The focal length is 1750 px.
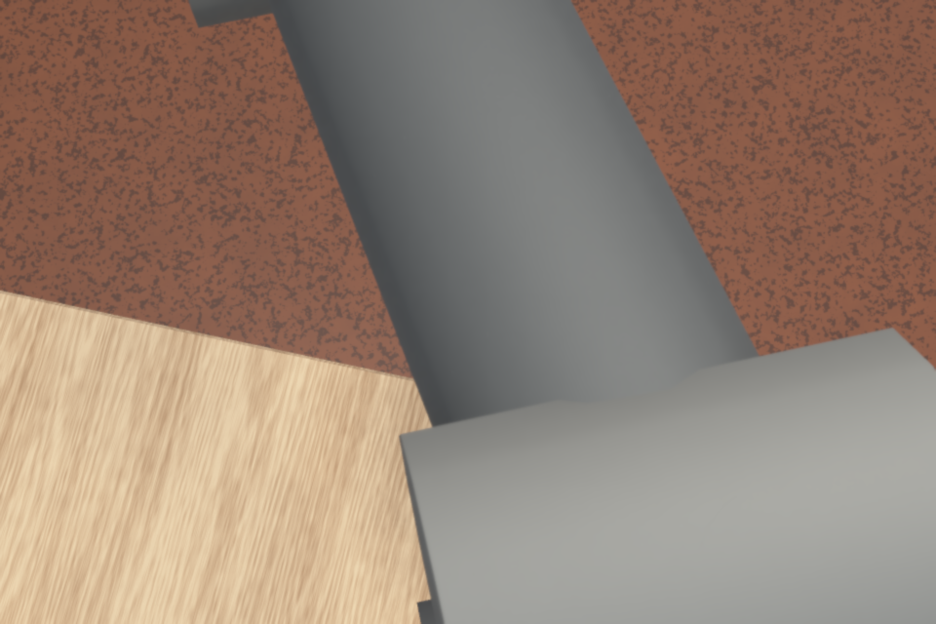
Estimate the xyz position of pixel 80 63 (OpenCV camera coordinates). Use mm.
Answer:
(-378, -242, 1704)

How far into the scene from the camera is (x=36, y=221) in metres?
1.652

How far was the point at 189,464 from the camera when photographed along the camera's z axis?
86.8 centimetres

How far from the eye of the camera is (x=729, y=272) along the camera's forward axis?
1638 mm

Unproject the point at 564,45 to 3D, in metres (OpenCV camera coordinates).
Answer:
(0.021, -0.058, 0.379)

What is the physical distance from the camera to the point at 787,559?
29.1 centimetres

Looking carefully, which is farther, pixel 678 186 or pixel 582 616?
pixel 678 186

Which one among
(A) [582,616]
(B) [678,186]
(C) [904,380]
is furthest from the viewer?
(B) [678,186]

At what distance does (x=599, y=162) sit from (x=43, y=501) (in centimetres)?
57.1

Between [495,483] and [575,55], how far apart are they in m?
0.118

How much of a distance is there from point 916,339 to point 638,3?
1.400ft

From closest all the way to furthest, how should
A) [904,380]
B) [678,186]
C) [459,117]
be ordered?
1. [904,380]
2. [459,117]
3. [678,186]

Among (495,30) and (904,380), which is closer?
(904,380)

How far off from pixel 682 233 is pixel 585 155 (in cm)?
2.5

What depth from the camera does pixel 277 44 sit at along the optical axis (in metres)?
1.711

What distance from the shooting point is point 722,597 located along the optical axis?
0.289m

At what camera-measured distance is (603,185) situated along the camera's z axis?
1.154 ft

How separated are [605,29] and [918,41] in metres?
0.307

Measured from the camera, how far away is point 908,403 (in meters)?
0.305

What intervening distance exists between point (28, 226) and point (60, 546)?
33.37 inches

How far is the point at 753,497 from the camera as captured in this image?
294 mm

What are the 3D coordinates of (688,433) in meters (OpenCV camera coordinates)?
(0.039, 0.021, 0.305)

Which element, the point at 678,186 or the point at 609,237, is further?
the point at 678,186
